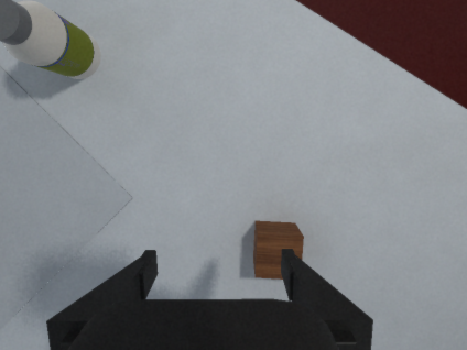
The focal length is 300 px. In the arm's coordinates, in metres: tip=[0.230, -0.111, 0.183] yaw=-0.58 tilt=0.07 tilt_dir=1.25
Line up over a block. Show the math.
Block: at (272, 244)
Spot straight below the gripper: (228, 201)
Gap right in the image ≈ 0.041 m
Gap up in the image ≈ -0.032 m
Image right, in the arm's axes = (cos(yaw), sin(yaw)) = (cos(-0.58), sin(-0.58)) = (0.836, -0.548)
Image up, in the arm's axes = (-sin(yaw), cos(yaw)) = (0.548, 0.836)
Move = gap right × image right + gap up × image up = 0.041 × (0.836, -0.548) + (-0.032) × (0.548, 0.836) = (0.017, -0.049) m
Target = tip + move = (0.230, -0.111) + (0.017, -0.049) = (0.247, -0.160) m
Length of the move = √(0.017² + (-0.049)²) = 0.052 m
Lined up before the move (within 0.02 m)? 0.052 ≥ 0.02, so no
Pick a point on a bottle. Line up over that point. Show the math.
Bottle: at (39, 36)
Spot straight below the gripper: (228, 201)
Gap right in the image ≈ -0.137 m
Gap up in the image ≈ 0.148 m
Image right, in the arm's axes = (cos(yaw), sin(yaw)) = (cos(-0.58), sin(-0.58)) = (0.836, -0.548)
Image up, in the arm's axes = (-sin(yaw), cos(yaw)) = (0.548, 0.836)
Move = gap right × image right + gap up × image up = -0.137 × (0.836, -0.548) + 0.148 × (0.548, 0.836) = (-0.033, 0.199) m
Target = tip + move = (0.230, -0.111) + (-0.033, 0.199) = (0.197, 0.088) m
Length of the move = √((-0.033)² + 0.199²) = 0.202 m
Lined up before the move (within 0.02 m)? 0.202 ≥ 0.02, so no
